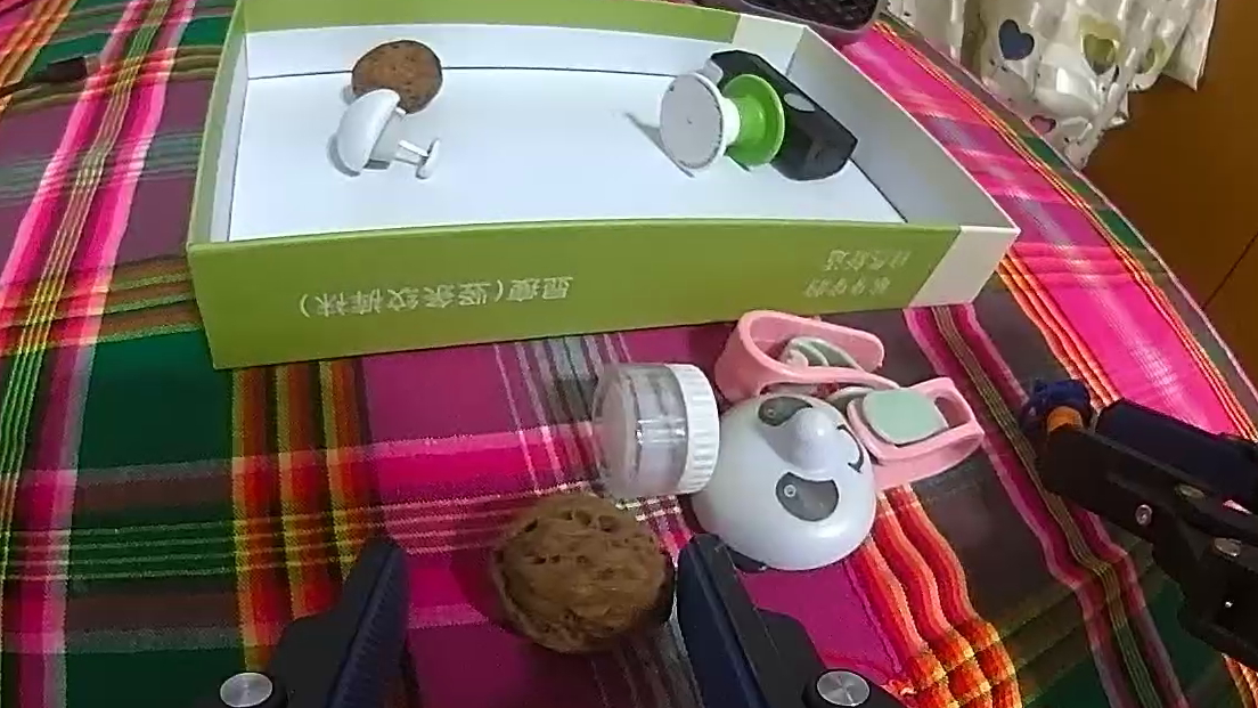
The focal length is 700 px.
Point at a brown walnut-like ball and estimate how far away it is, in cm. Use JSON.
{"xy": [582, 575], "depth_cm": 10.7}
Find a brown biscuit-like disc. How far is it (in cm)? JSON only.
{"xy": [405, 65], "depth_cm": 20.5}
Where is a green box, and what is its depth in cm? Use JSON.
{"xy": [563, 225], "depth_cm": 13.9}
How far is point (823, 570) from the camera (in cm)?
14.0
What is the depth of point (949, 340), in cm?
20.2
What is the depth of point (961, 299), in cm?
21.0
